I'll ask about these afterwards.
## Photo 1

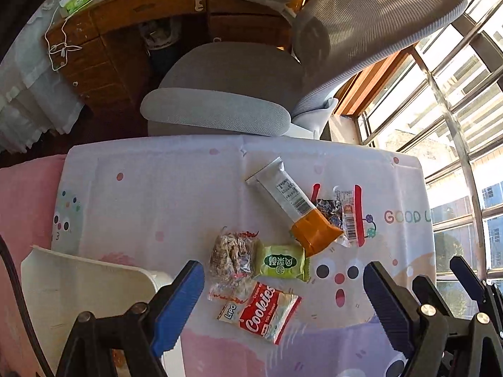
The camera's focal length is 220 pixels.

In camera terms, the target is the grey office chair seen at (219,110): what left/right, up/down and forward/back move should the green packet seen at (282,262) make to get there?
left: 90 mm, up: 201 mm, forward: 32 mm
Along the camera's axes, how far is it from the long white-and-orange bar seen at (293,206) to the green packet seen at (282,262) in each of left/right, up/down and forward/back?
left: 12 mm, down: 65 mm, back: 3 mm
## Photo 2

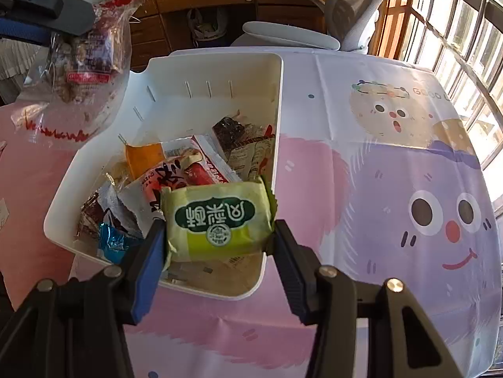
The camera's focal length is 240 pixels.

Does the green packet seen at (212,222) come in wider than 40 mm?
yes
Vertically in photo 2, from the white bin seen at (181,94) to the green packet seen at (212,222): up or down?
down
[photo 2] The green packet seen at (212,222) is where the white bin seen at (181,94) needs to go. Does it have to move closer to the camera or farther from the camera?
closer
